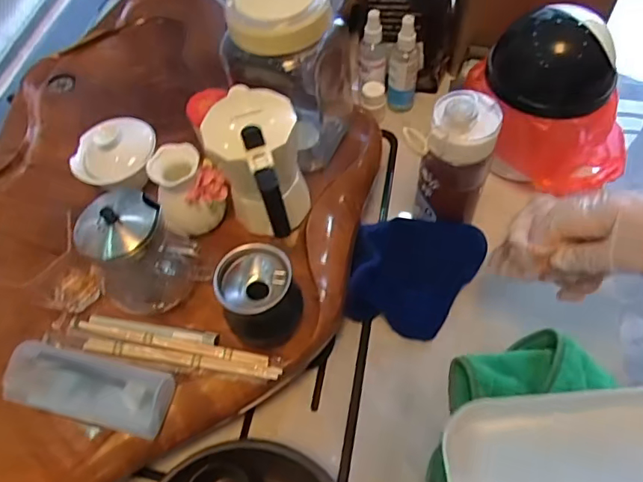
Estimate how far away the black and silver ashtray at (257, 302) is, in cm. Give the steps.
Opposite edges: (258, 242), (258, 348)
Physical size ≈ 9.4 cm
Apparent size = 348 − 242 = 106 px
Focal length ≈ 510 px
Depth = focal length × physical size ÷ apparent size = 510 × 9.4 ÷ 106 = 45.2 cm
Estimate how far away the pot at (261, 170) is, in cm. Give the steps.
Opposite edges: (241, 84), (267, 235)
Physical size ≈ 14.8 cm
Apparent size = √((267 − 241)² + (235 − 84)²) = 153 px
Depth = focal length × physical size ÷ apparent size = 510 × 14.8 ÷ 153 = 49.3 cm
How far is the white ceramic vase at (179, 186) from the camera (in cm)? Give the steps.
Opposite edges: (160, 146), (208, 232)
Physical size ≈ 10.1 cm
Apparent size = √((208 − 160)² + (232 − 146)²) = 98 px
Depth = focal length × physical size ÷ apparent size = 510 × 10.1 ÷ 98 = 52.6 cm
